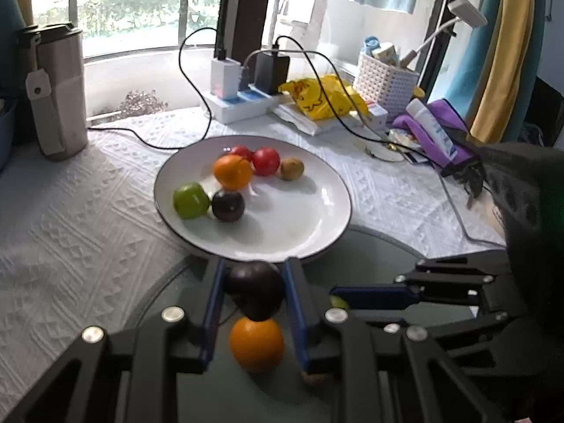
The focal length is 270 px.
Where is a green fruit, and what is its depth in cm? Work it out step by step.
Position in the image: (191, 200)
Opposite edges: (175, 210), (206, 194)
Span in pixels = √((206 - 175)² + (210 - 194)²) = 35 px
Real span ≈ 2.9 cm
Depth = focal length × real span / span in pixels = 270 × 2.9 / 35 = 22.4 cm
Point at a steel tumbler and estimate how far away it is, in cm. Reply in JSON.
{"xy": [54, 91], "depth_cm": 21.0}
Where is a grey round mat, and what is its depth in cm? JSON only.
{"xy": [254, 418], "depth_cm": 12.0}
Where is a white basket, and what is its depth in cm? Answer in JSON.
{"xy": [385, 81], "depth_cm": 40.4}
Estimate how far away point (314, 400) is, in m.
0.131
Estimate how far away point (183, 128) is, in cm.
35.5
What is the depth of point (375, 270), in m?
0.214
